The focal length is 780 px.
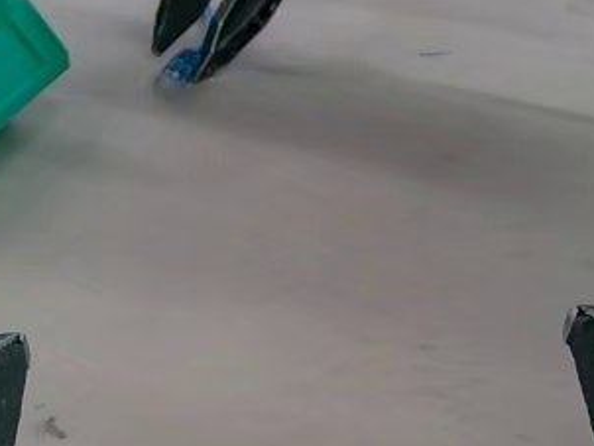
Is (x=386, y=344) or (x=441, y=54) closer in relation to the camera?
(x=386, y=344)

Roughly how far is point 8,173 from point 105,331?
10.1cm

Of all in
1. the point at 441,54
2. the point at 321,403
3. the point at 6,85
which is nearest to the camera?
the point at 321,403

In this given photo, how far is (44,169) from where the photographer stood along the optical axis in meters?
0.297

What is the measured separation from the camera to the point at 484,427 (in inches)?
8.14

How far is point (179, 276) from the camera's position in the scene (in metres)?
0.249

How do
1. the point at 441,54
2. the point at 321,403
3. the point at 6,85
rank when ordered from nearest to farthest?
the point at 321,403 < the point at 6,85 < the point at 441,54

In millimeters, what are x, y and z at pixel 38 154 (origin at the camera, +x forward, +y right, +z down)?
(306, -103, -27)

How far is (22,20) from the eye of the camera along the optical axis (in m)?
0.294

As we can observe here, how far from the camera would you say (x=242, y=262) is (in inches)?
10.15

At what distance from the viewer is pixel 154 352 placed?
0.220 m

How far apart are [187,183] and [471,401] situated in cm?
13.5

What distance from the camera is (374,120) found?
0.345 meters

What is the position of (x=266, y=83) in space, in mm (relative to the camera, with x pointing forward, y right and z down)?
(364, -15, -63)

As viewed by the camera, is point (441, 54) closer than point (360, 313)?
No

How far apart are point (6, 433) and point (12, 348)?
0.036ft

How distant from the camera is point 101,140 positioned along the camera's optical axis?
1.036 feet

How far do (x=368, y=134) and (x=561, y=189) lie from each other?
0.260 ft

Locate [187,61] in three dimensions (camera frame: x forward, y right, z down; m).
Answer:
(0.361, -0.050, -0.073)

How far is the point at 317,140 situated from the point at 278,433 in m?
0.155

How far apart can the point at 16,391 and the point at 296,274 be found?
166 millimetres

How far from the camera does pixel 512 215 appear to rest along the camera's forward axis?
0.297m
